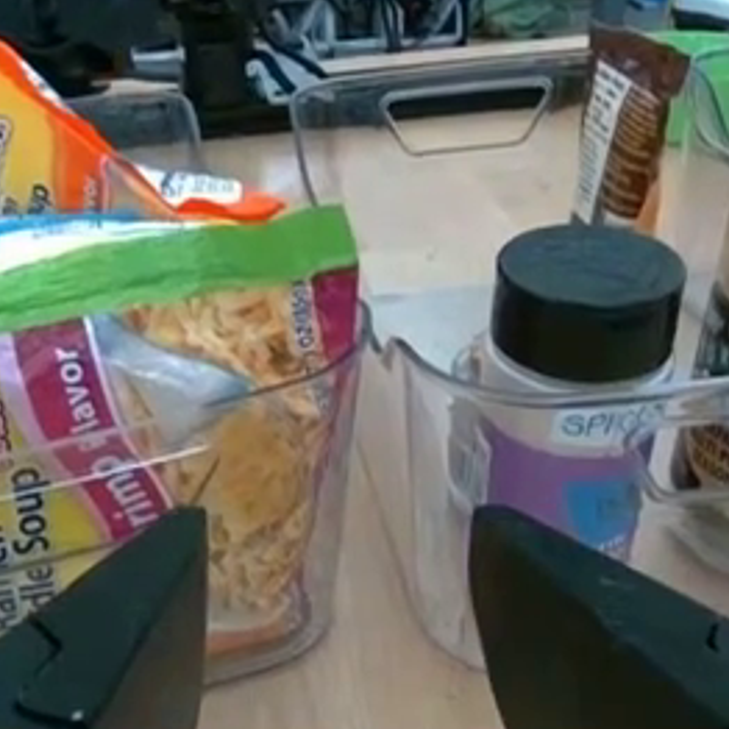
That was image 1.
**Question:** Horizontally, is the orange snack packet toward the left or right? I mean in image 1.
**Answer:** left

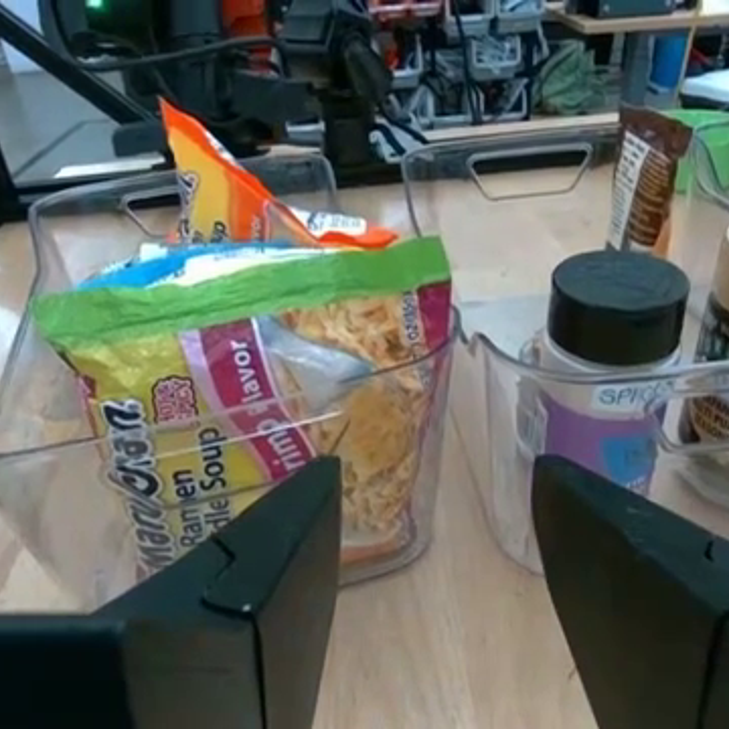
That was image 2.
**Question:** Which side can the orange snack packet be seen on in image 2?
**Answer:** left

